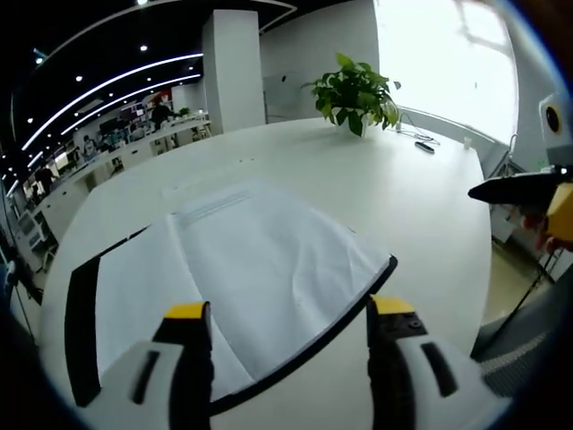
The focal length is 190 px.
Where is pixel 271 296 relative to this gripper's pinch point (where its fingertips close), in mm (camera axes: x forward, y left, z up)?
(50, 19, -19)

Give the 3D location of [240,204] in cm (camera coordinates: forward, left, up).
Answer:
(30.1, 7.9, 1.6)

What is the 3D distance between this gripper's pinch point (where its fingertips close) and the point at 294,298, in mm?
51

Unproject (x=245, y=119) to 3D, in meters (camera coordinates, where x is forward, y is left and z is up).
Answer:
(2.599, 0.661, 1.469)

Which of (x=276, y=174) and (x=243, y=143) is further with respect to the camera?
(x=243, y=143)

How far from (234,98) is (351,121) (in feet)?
7.847

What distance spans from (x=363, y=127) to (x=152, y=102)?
6866 mm

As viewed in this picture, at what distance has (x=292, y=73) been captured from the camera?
254.8 centimetres

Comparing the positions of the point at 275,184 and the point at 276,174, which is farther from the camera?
the point at 276,174

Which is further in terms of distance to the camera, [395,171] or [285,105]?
[285,105]

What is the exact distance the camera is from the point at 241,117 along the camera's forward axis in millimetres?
2532

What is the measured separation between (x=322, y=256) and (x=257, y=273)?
0.240 ft

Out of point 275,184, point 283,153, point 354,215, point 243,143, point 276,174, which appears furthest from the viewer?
point 243,143

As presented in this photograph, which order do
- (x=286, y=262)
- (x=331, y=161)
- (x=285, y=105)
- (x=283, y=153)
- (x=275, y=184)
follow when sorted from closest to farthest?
(x=286, y=262) < (x=275, y=184) < (x=331, y=161) < (x=283, y=153) < (x=285, y=105)

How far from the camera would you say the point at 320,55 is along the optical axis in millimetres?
2062

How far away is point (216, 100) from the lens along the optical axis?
2.229 meters

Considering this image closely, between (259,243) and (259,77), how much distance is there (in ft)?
10.053

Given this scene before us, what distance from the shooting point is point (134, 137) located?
259.1 cm

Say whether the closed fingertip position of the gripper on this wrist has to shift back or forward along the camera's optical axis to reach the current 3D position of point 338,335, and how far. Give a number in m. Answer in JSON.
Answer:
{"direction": "forward", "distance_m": 0.024}

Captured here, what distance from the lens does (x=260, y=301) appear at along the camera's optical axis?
162 millimetres

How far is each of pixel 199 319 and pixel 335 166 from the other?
44.1cm

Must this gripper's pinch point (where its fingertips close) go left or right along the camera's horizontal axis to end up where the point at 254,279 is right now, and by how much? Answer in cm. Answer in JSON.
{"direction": "left", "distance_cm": 3.8}

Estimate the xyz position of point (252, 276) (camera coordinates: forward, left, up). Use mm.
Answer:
(187, 38, -64)

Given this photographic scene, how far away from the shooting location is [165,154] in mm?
748

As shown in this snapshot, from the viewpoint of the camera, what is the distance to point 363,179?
38.3 cm

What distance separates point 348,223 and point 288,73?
338.8 centimetres

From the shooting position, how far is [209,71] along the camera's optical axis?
81.04 inches
